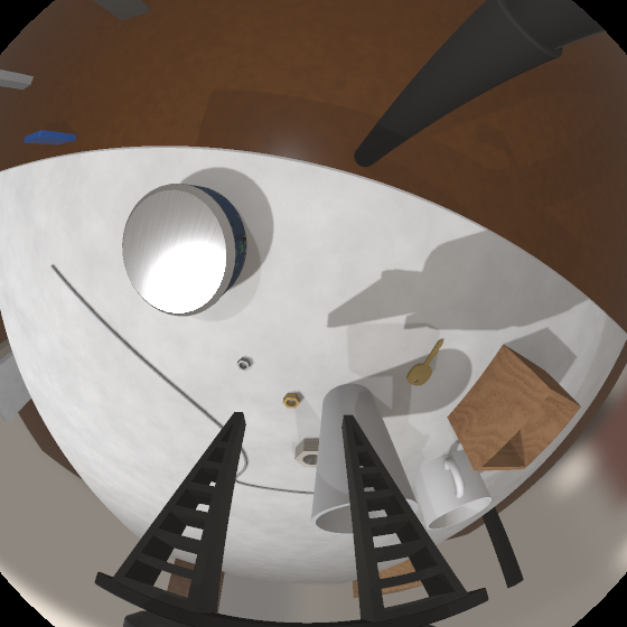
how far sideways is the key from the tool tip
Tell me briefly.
I'd say 10.8 cm to the right.

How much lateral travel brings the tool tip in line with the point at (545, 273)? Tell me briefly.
Best guess: 23.5 cm to the right.

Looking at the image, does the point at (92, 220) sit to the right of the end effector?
No

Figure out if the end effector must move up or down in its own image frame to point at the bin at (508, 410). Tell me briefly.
Shift down.

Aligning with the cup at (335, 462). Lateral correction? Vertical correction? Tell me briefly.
Shift it 2.4 cm to the right and 3.9 cm down.

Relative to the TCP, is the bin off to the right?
Yes

